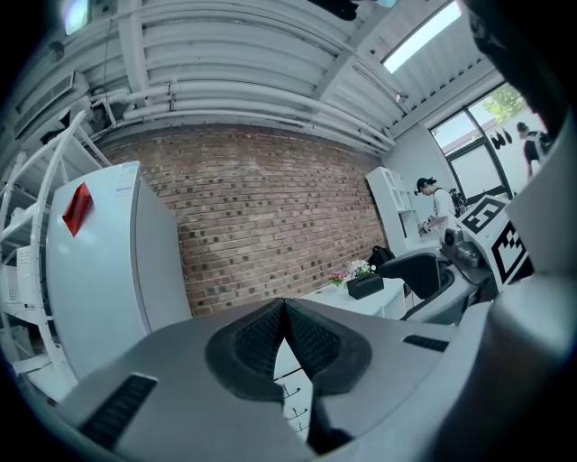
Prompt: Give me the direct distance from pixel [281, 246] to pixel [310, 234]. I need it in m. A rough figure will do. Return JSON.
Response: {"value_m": 0.32}

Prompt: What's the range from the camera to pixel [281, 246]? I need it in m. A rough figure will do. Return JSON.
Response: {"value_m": 1.12}

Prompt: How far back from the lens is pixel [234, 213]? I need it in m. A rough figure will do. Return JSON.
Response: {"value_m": 1.03}

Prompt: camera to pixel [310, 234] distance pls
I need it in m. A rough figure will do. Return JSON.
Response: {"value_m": 1.27}

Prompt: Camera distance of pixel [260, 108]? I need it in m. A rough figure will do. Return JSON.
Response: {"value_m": 1.09}

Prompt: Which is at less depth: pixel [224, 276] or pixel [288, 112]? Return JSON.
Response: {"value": "pixel [224, 276]"}

